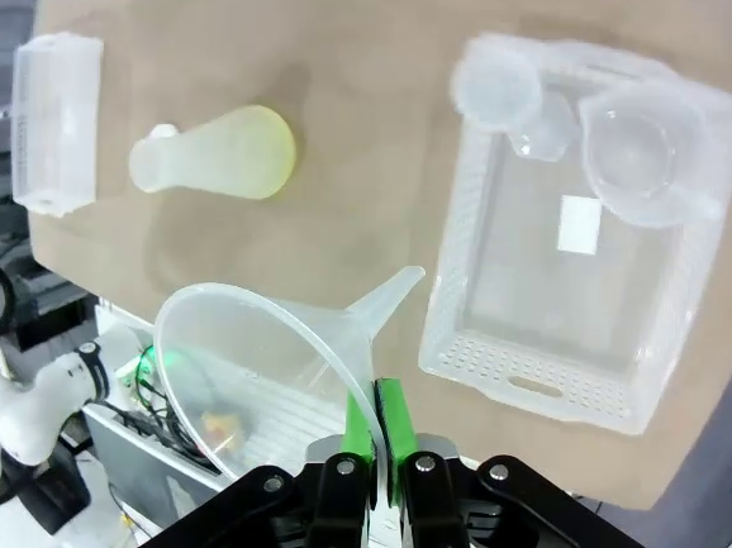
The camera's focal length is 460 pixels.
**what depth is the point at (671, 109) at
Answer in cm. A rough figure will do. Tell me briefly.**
About 30 centimeters.

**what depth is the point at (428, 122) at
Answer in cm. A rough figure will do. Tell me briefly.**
About 42 centimeters.

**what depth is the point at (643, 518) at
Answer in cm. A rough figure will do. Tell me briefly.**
About 125 centimeters.

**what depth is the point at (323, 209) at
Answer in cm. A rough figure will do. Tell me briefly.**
About 49 centimeters.

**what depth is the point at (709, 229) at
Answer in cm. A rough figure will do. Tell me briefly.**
About 28 centimeters.

